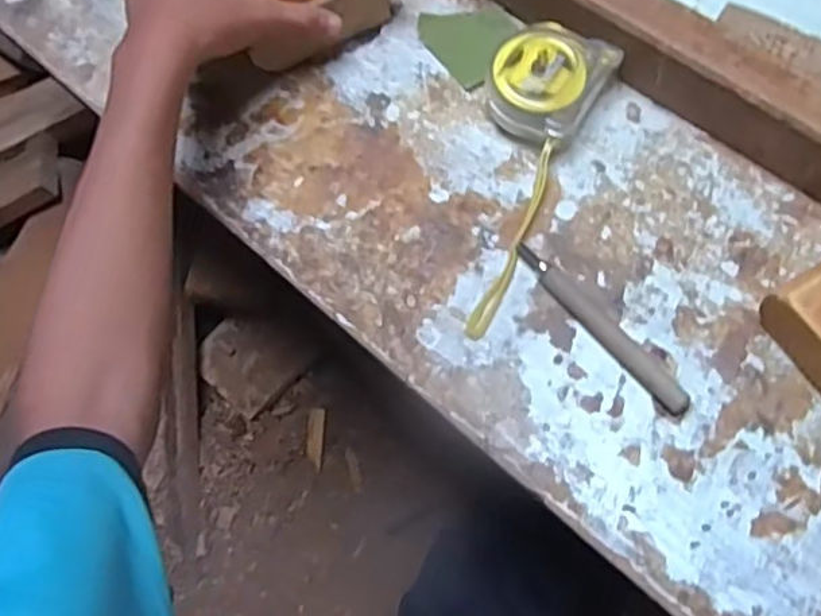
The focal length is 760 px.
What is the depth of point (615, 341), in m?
0.41
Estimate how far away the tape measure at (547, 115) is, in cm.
43.8
